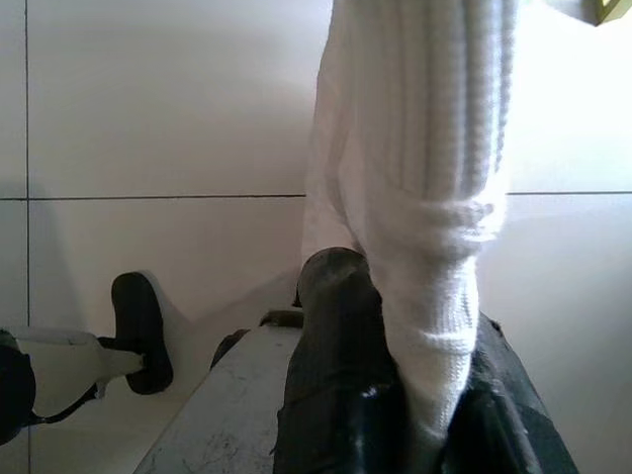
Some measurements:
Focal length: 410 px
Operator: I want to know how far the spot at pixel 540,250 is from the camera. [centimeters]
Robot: roughly 63 centimeters
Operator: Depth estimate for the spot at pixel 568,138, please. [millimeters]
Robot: roughly 618 millimeters
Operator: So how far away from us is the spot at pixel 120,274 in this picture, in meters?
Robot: roughly 0.62 meters
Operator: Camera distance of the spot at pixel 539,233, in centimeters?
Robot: roughly 63 centimeters
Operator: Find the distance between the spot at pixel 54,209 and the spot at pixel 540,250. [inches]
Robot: roughly 30 inches
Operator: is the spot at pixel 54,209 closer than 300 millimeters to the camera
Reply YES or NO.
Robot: NO
